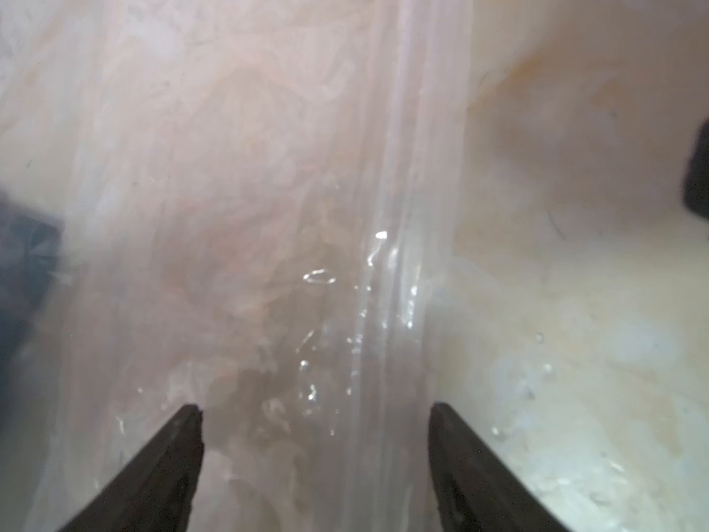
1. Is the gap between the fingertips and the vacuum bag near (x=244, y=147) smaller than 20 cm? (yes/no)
Yes
